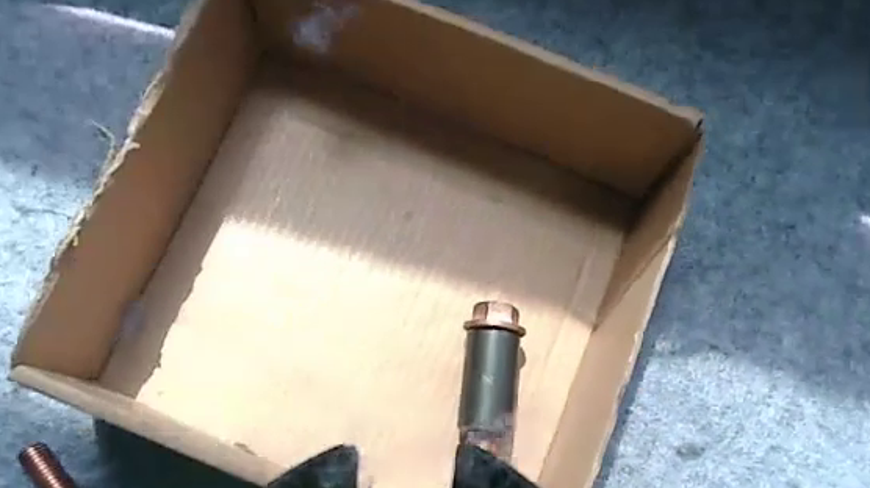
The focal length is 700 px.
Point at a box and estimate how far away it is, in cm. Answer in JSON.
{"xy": [349, 166], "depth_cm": 25.9}
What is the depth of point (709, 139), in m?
0.271
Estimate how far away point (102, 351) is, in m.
0.233
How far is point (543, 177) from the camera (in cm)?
26.2
